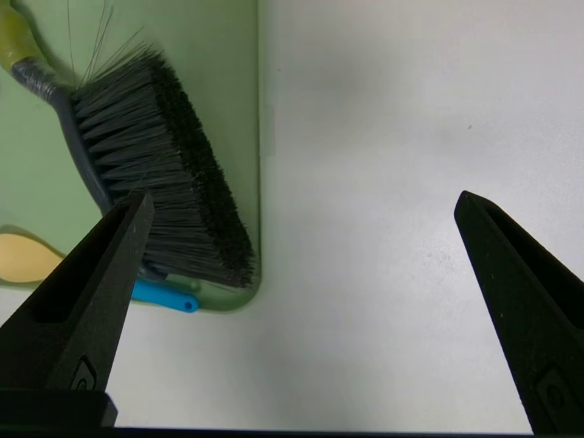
measured depth of the brush at <149, 159>:
21.8 cm
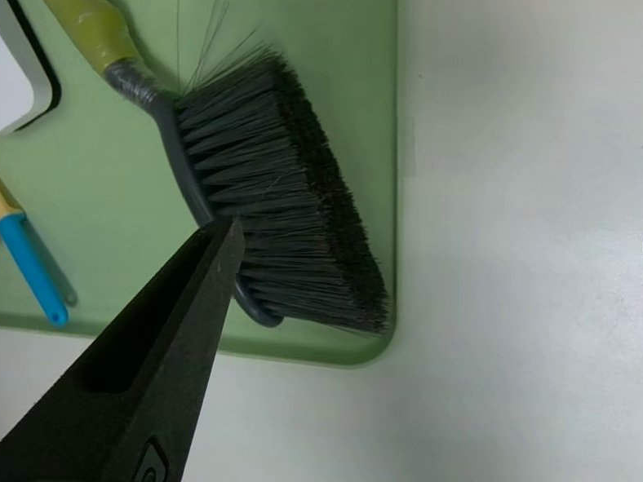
measured depth of the brush at <278, 204>:
26.0 cm
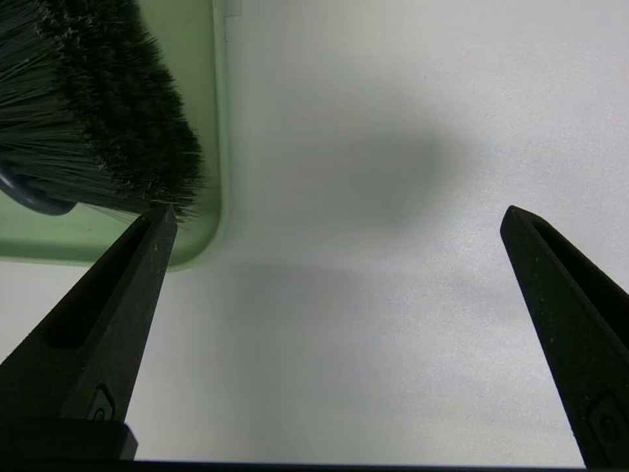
measured depth of the tray at <206, 243>:
20.3 cm
